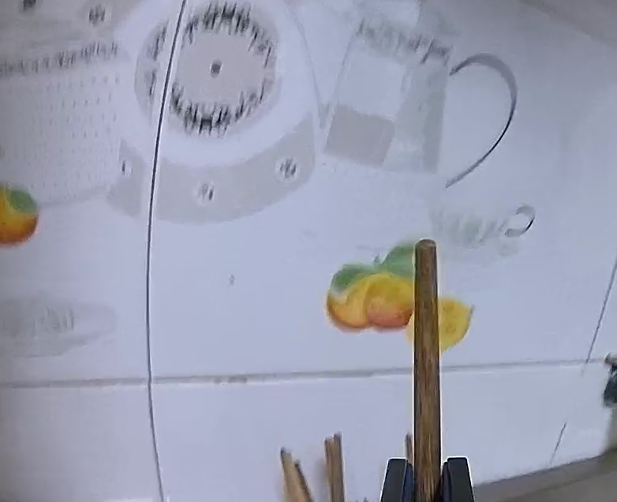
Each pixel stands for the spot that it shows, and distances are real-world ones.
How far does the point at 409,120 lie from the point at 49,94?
18.9 cm

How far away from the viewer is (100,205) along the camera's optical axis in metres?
0.226

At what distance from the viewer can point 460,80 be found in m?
0.257

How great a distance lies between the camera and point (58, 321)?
233mm

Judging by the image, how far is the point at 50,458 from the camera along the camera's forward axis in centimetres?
24.6

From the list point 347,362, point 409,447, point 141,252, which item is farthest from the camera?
point 409,447

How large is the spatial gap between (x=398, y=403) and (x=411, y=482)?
20.0cm

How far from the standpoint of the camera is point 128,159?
0.225m

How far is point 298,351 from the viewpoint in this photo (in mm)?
275

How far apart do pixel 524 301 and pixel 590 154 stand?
117 mm

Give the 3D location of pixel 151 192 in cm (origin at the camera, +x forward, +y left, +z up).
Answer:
(23.2, 7.9, 3.1)

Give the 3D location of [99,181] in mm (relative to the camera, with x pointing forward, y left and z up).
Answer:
(223, 104, 37)

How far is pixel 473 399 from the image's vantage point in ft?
1.049

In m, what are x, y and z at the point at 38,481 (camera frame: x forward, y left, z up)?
(0.245, 0.178, -0.126)

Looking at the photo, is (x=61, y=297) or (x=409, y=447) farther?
(x=409, y=447)

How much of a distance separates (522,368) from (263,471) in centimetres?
20.1

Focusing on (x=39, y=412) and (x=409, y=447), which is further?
(x=409, y=447)

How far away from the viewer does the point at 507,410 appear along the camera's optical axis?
1.090 feet

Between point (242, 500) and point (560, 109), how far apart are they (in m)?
0.330

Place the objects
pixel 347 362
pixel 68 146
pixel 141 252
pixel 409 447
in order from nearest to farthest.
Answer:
pixel 68 146 → pixel 141 252 → pixel 347 362 → pixel 409 447

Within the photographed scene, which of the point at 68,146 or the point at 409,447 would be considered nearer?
the point at 68,146

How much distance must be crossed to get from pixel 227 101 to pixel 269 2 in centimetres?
5.4

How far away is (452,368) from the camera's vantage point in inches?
12.13
